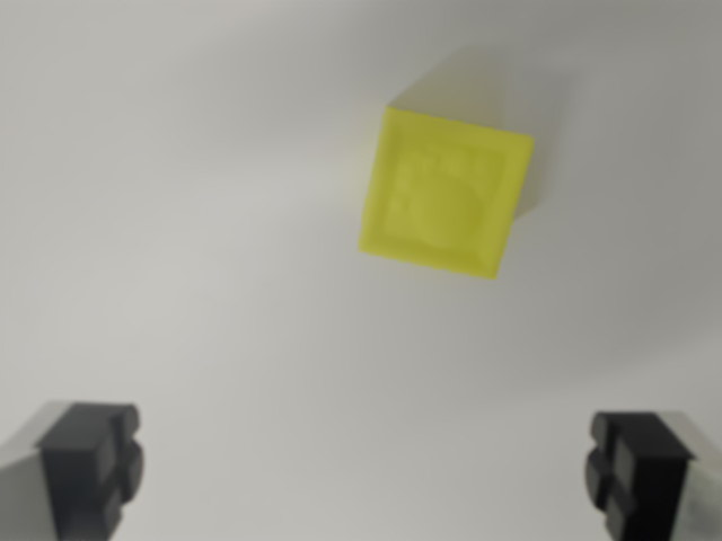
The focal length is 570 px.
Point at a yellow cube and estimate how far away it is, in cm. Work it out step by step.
Location: (447, 180)
Opposite edges: (430, 265), (460, 121)
Apparent size = sqrt((460 - 430)^2 + (265 - 121)^2) = 147 px
Real size ≈ 5.3 cm
Distance = focal length * real size / apparent size = 570 * 5.3 / 147 = 20.6 cm
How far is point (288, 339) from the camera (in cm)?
28.1
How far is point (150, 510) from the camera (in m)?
0.307
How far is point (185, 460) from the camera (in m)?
0.299
